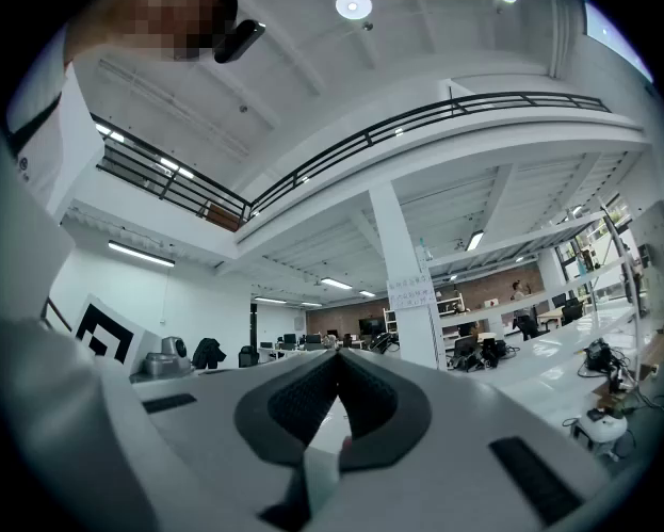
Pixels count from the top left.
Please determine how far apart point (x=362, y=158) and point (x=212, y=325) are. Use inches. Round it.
They're about 155 inches apart.
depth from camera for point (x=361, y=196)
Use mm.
Depth: 1461 millimetres.
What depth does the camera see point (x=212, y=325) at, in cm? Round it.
286 centimetres, roughly.
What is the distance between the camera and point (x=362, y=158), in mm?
About 1389 millimetres from the camera.
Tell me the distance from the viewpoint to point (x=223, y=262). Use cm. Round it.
Approximately 303 centimetres.
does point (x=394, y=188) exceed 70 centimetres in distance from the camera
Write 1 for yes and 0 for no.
1
